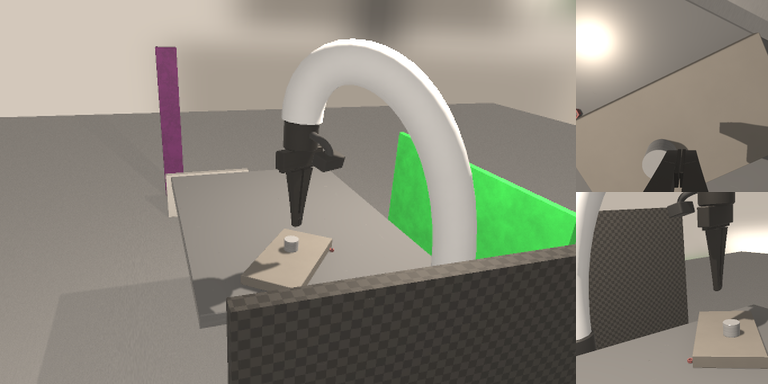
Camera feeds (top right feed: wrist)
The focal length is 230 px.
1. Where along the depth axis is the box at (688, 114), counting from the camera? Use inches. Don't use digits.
nine inches
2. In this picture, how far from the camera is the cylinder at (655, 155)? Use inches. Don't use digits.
nine inches
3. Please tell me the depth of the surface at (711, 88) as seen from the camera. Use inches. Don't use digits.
nine inches
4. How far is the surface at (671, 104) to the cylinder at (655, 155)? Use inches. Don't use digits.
two inches
